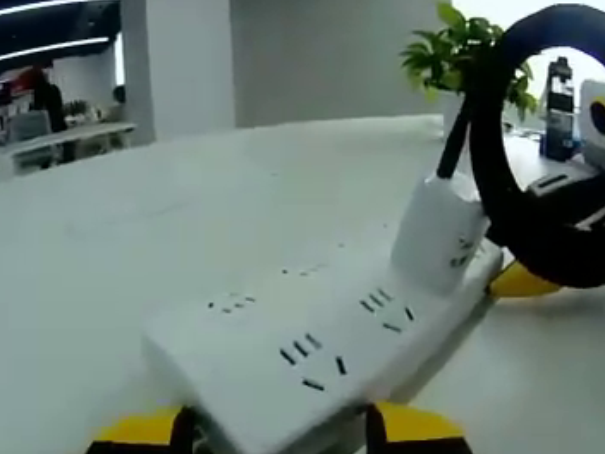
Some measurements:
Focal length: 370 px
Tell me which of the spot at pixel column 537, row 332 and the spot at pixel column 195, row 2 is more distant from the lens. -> That would be the spot at pixel column 195, row 2.
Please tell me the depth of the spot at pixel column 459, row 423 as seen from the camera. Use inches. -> About 4.8 inches from the camera.
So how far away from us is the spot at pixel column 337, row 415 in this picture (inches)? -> Roughly 4.0 inches from the viewpoint.
